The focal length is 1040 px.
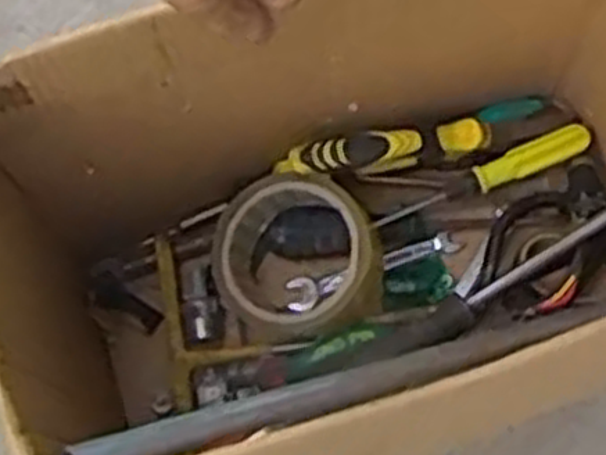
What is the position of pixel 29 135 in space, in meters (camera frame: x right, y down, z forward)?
(-0.133, -0.046, 0.529)

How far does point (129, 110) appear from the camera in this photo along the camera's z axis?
0.55 metres

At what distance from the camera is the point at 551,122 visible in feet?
2.20

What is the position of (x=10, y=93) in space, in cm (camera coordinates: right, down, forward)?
(-13.3, -6.2, 49.5)

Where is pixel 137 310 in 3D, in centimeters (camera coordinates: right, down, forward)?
(-10.2, 5.1, 67.4)

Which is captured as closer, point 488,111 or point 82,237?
point 82,237

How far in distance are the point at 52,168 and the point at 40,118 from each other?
4.8 cm

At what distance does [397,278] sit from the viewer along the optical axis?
26.18 inches

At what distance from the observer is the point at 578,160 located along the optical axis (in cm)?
66.6

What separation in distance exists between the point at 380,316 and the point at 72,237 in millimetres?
190

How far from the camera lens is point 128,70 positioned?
1.687 ft

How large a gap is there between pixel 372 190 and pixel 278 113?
0.362ft

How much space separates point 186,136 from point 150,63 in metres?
0.08

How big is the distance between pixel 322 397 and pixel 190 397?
6.89 inches

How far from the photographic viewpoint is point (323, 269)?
26.48 inches

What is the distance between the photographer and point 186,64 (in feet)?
1.73

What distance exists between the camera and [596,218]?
62.5 centimetres

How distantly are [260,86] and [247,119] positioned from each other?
34 millimetres

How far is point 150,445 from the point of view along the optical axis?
449 mm
